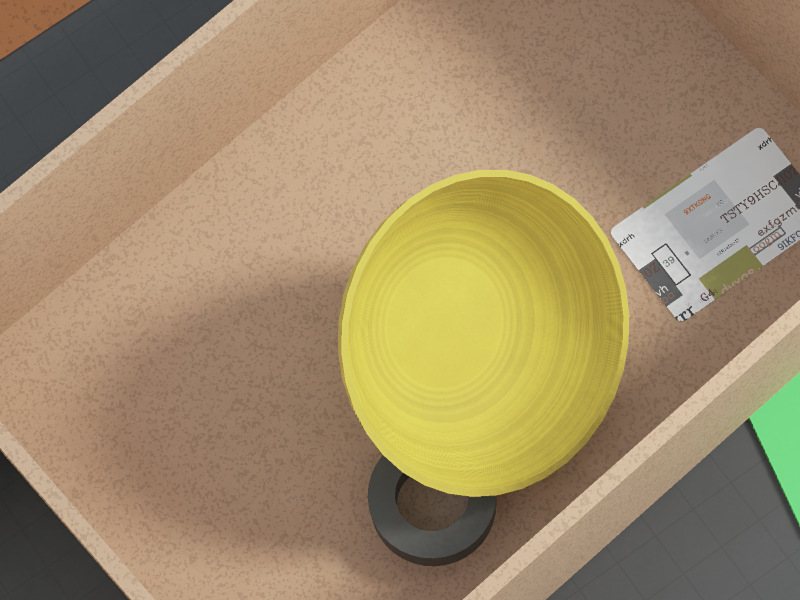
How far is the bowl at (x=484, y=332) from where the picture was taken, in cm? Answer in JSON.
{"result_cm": 116.9}
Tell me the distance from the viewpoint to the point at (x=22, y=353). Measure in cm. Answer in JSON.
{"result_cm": 119.9}
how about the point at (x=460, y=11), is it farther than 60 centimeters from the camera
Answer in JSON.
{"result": true}
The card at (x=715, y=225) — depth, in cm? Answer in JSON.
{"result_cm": 120.0}
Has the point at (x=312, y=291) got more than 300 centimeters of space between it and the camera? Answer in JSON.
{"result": false}
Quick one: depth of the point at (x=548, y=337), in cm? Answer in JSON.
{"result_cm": 117.4}
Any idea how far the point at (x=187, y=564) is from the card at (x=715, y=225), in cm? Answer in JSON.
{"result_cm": 28.1}
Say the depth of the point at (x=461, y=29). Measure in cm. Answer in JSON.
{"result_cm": 123.3}
